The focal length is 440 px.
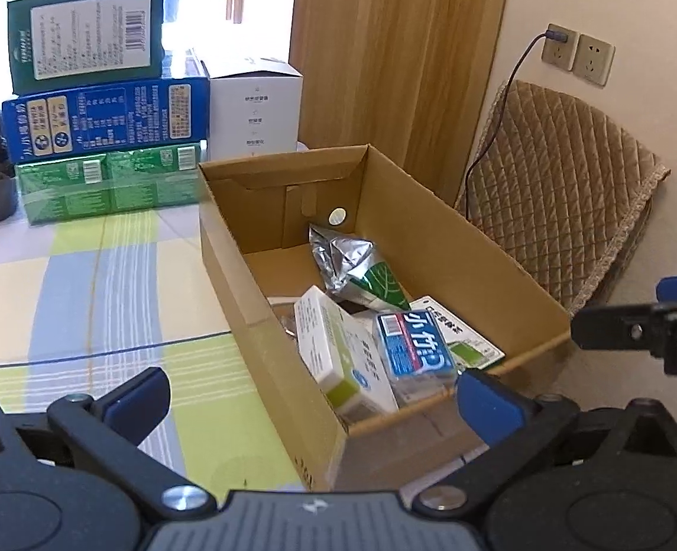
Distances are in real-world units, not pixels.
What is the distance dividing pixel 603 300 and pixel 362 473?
2.364 feet

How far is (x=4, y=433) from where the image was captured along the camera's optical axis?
6.5 centimetres

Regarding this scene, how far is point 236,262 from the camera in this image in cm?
33.8

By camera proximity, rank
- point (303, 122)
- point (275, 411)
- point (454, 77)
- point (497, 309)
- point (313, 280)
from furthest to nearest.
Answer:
point (454, 77) > point (303, 122) > point (313, 280) > point (497, 309) > point (275, 411)

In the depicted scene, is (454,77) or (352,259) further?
(454,77)

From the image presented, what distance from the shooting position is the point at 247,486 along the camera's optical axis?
310 millimetres

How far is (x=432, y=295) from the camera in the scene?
0.48 m

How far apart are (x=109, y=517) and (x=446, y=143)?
1062mm

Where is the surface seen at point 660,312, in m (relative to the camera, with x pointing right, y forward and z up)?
(0.132, 0.145, -0.016)

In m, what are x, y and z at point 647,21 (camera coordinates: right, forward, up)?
(0.557, 0.540, 0.442)

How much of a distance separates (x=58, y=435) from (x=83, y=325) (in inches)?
15.45

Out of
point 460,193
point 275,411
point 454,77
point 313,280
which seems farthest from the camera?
point 460,193

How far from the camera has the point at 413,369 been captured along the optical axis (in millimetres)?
330

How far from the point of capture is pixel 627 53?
1.983 feet

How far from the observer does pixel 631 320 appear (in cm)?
16.0

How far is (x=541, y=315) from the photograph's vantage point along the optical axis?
0.34 metres

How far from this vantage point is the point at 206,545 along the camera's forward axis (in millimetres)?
50

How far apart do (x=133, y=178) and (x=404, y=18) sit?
599 mm

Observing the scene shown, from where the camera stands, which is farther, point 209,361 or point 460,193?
point 460,193

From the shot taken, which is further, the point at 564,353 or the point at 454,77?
the point at 454,77

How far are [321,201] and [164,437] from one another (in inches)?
13.04

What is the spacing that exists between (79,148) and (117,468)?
0.55m

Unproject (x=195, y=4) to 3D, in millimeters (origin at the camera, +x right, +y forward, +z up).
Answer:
(-594, 1545, 1148)
